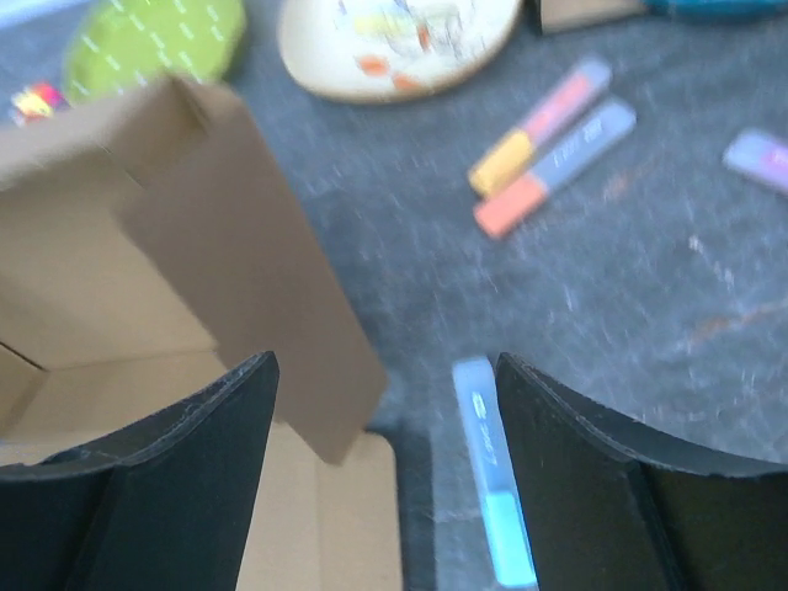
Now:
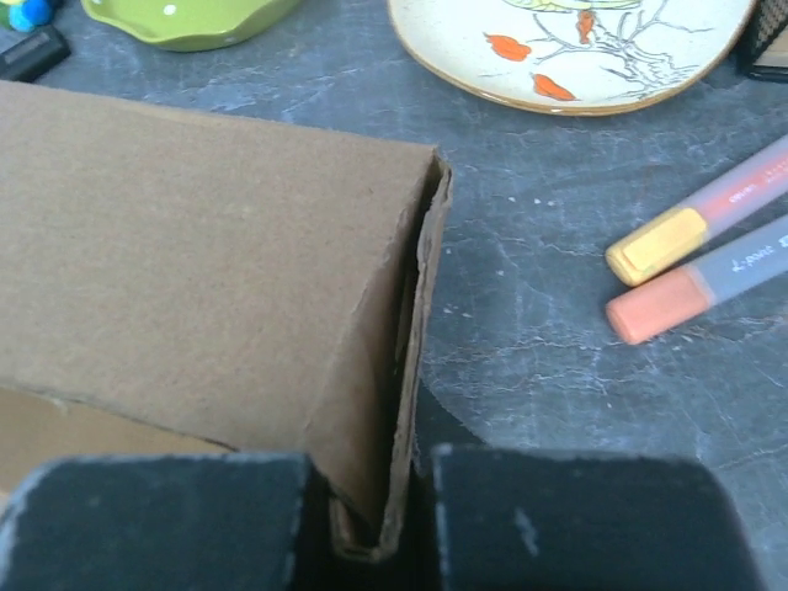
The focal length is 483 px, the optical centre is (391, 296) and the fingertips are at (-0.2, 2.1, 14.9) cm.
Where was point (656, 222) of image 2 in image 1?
[497, 148]
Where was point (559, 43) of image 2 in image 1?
[409, 58]
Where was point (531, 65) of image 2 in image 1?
[391, 75]
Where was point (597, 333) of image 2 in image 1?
[477, 241]
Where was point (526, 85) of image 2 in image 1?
[388, 87]
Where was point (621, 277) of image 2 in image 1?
[482, 195]
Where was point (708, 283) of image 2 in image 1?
[541, 180]
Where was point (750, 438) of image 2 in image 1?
[605, 283]
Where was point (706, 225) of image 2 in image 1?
[532, 141]
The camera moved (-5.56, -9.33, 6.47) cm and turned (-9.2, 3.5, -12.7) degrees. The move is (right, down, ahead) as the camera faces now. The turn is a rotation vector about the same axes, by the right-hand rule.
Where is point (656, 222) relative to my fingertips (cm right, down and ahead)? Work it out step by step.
In image 1: (497, 148)
Lens distortion: small
Without the rotation = (497, 148) rotated by (9.2, -3.5, 12.7) degrees = (512, 87)
Disparity in x = 512 - 656 = -144 px
Pixels from centre = 512 - 391 = 121 px
Depth = (focal length * move right - pixels from centre * move ahead) / disparity = (483 * (-5.56) - 121 * 6.47) / (-144) = (-2685.48 - 782.87) / (-144) = -3468.35 / (-144) = 24.1 cm
Right of the camera ~ 13.4 cm
Down from the camera ~ -3.8 cm
Offset = (right, down, depth) - fingertips = (13.4, -3.8, 24.1) - (-0.2, 2.1, 14.9) = (13.6, -5.9, 9.2) cm
Between the fingers? no
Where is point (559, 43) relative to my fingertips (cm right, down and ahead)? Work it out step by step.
In image 1: (409, 58)
Lens distortion: small
Without the rotation = (409, 58) rotated by (9.2, -3.5, 12.7) degrees = (446, -38)
Disparity in x = 446 - 559 = -113 px
Pixels from centre = 446 - 391 = 55 px
Depth = (focal length * move right - pixels from centre * move ahead) / disparity = (483 * (-5.56) - 55 * 6.47) / (-113) = (-2685.48 - 355.85) / (-113) = -3041.33 / (-113) = 26.9 cm
Right of the camera ~ 9.5 cm
Down from the camera ~ -14.2 cm
Offset = (right, down, depth) - fingertips = (9.5, -14.2, 26.9) - (-0.2, 2.1, 14.9) = (9.7, -16.3, 12.0) cm
Between the fingers? no
